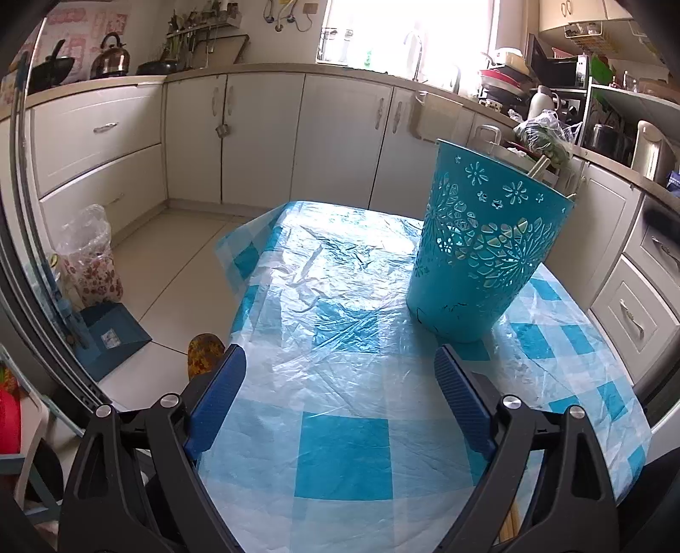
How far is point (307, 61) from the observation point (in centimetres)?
122.0

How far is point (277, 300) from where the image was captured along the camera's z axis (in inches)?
8.85

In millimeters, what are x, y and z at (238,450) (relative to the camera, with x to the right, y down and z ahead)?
(-57, 98, 117)

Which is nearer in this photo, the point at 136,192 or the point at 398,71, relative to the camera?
the point at 136,192

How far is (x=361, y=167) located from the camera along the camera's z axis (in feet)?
3.60

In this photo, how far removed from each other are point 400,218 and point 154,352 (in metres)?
0.73

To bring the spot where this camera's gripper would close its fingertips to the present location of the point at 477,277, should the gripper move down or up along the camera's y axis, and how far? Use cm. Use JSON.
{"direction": "up", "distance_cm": 3.4}

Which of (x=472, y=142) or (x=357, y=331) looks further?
(x=472, y=142)

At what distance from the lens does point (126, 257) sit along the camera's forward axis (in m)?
0.89

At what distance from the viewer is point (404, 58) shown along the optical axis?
3.901ft

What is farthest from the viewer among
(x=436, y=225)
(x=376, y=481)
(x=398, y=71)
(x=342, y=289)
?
(x=398, y=71)

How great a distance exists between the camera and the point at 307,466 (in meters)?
0.12

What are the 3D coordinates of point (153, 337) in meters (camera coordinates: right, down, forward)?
(-0.561, 0.186, 0.635)

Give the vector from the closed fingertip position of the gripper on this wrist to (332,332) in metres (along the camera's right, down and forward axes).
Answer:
(-0.004, 0.010, 0.080)

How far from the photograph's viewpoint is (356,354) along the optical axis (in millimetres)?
195

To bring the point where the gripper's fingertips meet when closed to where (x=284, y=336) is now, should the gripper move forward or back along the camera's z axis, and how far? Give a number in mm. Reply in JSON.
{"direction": "forward", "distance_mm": 63}

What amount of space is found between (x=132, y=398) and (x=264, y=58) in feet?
6.09

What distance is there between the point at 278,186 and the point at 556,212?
1.21m

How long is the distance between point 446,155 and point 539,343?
241 millimetres

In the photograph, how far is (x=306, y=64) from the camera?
83.3 cm

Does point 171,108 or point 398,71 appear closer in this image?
point 171,108

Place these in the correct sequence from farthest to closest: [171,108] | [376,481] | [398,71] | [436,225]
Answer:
[398,71] > [171,108] > [436,225] > [376,481]

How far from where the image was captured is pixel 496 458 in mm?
46

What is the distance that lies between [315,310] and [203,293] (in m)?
0.75

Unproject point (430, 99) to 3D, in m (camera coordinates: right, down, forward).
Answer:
(0.347, -0.665, 0.776)

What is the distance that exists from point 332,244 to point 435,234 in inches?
5.92

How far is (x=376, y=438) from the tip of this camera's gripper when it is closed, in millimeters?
72
